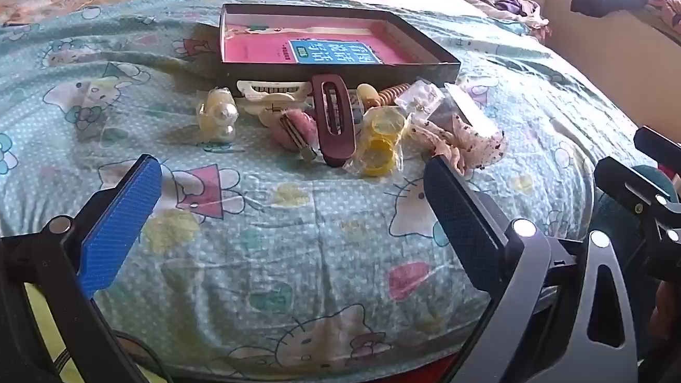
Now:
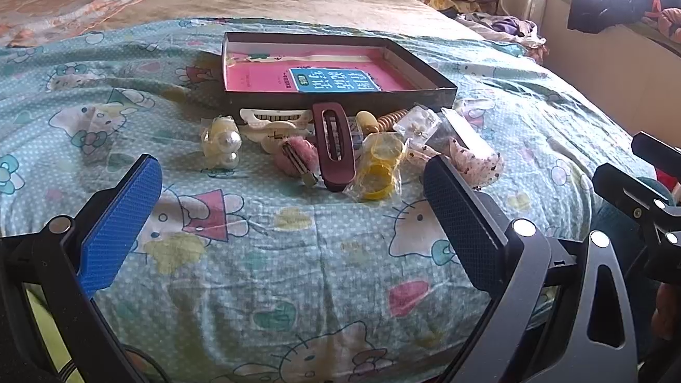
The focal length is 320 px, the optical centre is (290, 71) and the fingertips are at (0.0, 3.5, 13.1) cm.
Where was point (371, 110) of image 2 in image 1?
[372, 83]
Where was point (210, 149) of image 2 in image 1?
[206, 122]
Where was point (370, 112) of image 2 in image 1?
[371, 85]
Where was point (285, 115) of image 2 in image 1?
[284, 87]
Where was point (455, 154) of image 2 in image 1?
[458, 131]
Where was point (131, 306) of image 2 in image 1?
[124, 287]
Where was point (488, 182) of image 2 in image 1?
[492, 161]
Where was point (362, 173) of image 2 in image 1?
[363, 148]
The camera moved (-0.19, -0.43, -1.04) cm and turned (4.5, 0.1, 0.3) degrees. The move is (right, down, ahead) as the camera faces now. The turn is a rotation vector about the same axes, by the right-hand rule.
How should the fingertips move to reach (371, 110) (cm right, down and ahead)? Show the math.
In image 1: (372, 83)
Lens distortion: small
With the camera's turn undone = (372, 83) rotated by (-4.5, -0.1, -0.3) degrees = (372, 108)
Disparity in y = 108 − 110 = -2 px, too small to triangulate
Depth by eye ≈ 36.2 cm
Right of the camera ≈ 9.4 cm
Down from the camera ≈ 4.5 cm
From the fingertips = (right, down, depth) − fingertips = (9.4, 4.5, 36.2) − (0.0, 3.5, 13.1) = (9.4, 1.0, 23.1) cm
Would closing now pinch that exact spot? no
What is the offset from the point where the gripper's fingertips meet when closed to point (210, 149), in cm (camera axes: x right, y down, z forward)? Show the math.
In image 1: (206, 122)
Lens distortion: small
With the camera's turn undone = (206, 122) rotated by (-4.5, -0.1, -0.3) degrees = (204, 149)
Disparity in x = 204 − 210 = -6 px, too small to triangulate
Depth by eye ≈ 26.5 cm
Right of the camera ≈ -6.9 cm
Down from the camera ≈ 6.8 cm
From the fingertips = (right, down, depth) − fingertips = (-6.9, 6.8, 26.5) − (0.0, 3.5, 13.1) = (-6.9, 3.3, 13.4) cm
Would closing now pinch that exact spot? no
